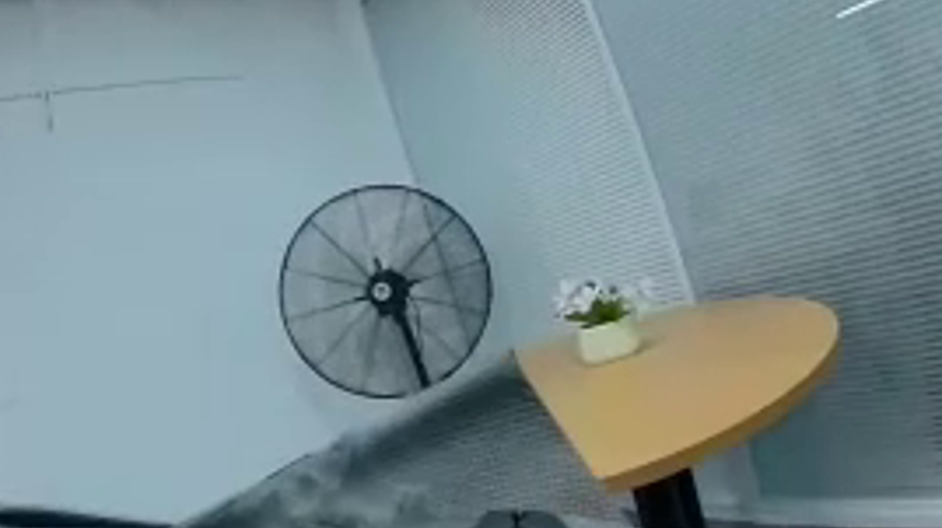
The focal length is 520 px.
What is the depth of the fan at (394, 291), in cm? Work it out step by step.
Actual size ≈ 77.2 cm
Endpoints: (281, 291), (492, 291)
Size in the image = 492 - 281 = 211 px
Distance from the camera = focal length × actual size / size in the image = 520 × 77.2 / 211 = 190.3 cm
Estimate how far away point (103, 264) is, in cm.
161.2
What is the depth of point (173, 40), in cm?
191.7
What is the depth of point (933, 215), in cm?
100.2
